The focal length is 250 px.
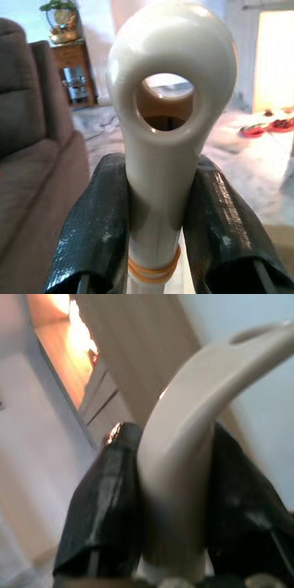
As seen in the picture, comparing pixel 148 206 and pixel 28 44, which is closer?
pixel 148 206

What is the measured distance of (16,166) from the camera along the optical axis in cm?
72.8

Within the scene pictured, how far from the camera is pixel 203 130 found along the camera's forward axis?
0.06m

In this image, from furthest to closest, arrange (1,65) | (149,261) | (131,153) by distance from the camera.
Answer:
(1,65) > (149,261) > (131,153)

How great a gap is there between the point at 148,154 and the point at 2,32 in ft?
2.94

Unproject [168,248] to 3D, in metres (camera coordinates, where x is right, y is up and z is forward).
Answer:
(0.008, -0.038, 0.094)

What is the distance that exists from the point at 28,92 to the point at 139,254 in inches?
32.36

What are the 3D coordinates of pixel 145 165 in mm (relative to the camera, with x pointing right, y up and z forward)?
(0, -5, 66)

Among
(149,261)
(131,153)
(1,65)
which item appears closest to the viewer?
(131,153)

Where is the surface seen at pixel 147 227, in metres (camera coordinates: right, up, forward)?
(0.000, -0.027, 0.083)

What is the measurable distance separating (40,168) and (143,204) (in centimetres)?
74.7

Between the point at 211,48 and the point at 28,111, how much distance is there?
2.723 ft

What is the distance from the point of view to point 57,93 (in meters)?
0.91

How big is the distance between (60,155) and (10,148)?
16.1 centimetres

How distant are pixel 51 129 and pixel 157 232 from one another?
0.87 metres

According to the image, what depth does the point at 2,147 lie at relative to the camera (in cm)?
77.3

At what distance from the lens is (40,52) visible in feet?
2.84

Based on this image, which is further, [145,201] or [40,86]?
[40,86]

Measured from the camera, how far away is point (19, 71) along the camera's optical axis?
771mm

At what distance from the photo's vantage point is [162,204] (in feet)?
0.24

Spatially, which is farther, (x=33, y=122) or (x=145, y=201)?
(x=33, y=122)

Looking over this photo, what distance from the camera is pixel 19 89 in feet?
2.54

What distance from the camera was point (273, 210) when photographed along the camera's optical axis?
3.666 ft
